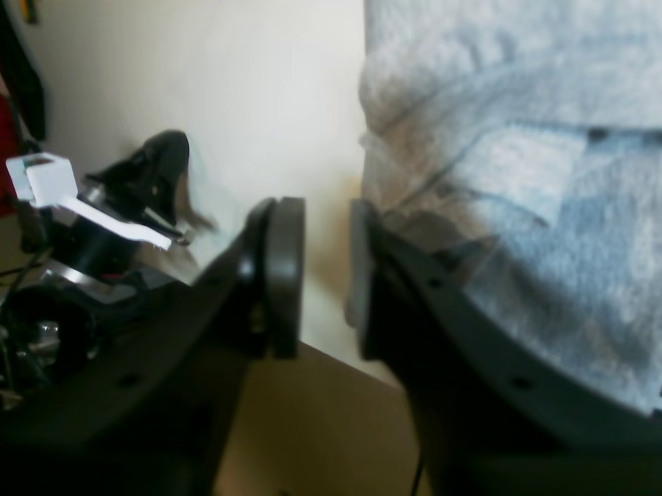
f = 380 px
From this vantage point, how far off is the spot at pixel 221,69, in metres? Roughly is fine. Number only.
0.31
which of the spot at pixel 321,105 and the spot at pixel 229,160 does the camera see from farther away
spot at pixel 229,160
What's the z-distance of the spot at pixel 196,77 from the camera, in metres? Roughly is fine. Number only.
0.33
